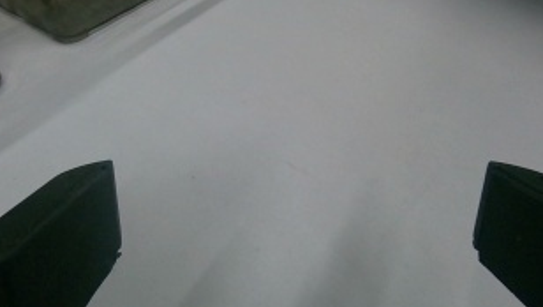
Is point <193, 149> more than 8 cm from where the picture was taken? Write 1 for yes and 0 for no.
1
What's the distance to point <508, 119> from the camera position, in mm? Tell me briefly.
From the viewpoint of this photo, point <508, 119> is 211 mm away.
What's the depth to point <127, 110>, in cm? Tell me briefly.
Point <127, 110> appears at a camera distance of 17.4 cm.
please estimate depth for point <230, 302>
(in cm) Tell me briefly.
Seen from the camera, point <230, 302> lies at a depth of 12.7 cm.
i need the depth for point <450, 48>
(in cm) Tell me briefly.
Measured from the camera, point <450, 48> is 24.8 cm away.
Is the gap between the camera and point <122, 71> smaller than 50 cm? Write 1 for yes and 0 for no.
1
